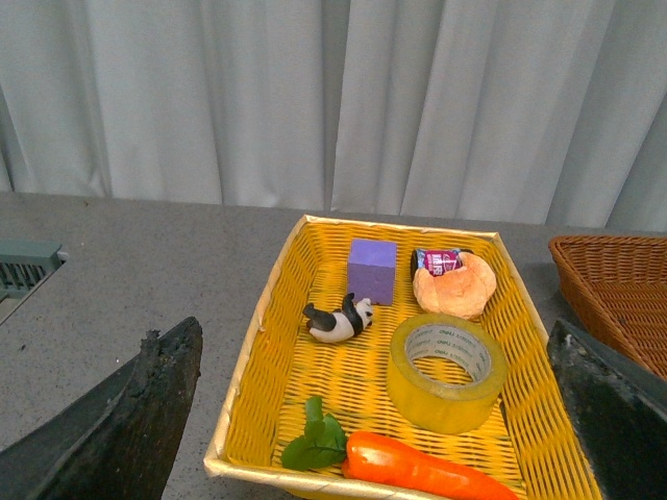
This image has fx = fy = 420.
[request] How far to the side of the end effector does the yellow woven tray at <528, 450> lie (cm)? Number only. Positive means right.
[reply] +15.8
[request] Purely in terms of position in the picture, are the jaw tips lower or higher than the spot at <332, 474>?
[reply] higher
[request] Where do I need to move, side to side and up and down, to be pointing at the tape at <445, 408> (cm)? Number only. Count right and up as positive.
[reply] (+8.6, -22.3)
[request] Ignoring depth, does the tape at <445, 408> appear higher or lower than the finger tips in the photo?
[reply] lower
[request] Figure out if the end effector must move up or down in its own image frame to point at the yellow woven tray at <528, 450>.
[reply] down
